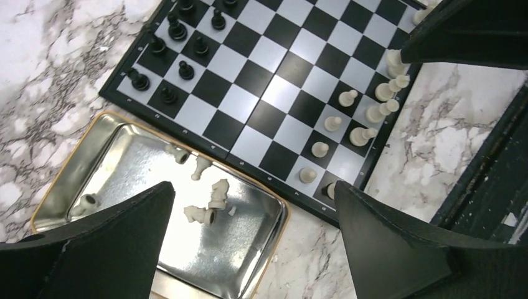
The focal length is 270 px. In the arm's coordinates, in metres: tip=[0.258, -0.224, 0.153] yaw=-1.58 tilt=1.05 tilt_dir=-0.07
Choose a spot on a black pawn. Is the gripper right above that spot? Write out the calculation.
Black pawn: pixel (218, 20)
Spot straight below the gripper: (246, 192)
Gap right in the picture ≈ -0.030 m
Gap up in the picture ≈ 0.176 m
Picture right, in the arm's axes = (cos(yaw), sin(yaw)) = (cos(-1.58), sin(-1.58)) = (-0.009, -1.000)
Picture up, in the arm's axes = (-sin(yaw), cos(yaw)) = (1.000, -0.009)
Move = gap right × picture right + gap up × picture up = -0.030 × (-0.009, -1.000) + 0.176 × (1.000, -0.009) = (0.176, 0.028) m
New position = tip + move = (0.258, -0.224) + (0.176, 0.028) = (0.434, -0.196) m
Length of the move = √(0.176² + 0.028²) = 0.178 m
Lined up (within 0.02 m)? 0.178 ≥ 0.02, so no
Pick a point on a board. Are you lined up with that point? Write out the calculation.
Board: pixel (297, 50)
Spot straight below the gripper: (246, 192)
Gap right in the picture ≈ 0.055 m
Gap up in the picture ≈ 0.152 m
Picture right, in the arm's axes = (cos(yaw), sin(yaw)) = (cos(-1.58), sin(-1.58)) = (-0.009, -1.000)
Picture up, in the arm's axes = (-sin(yaw), cos(yaw)) = (1.000, -0.009)
Move = gap right × picture right + gap up × picture up = 0.055 × (-0.009, -1.000) + 0.152 × (1.000, -0.009) = (0.152, -0.056) m
New position = tip + move = (0.258, -0.224) + (0.152, -0.056) = (0.410, -0.280) m
Length of the move = √(0.152² + (-0.056)²) = 0.162 m
Lined up (within 0.02 m)? 0.162 ≥ 0.02, so no
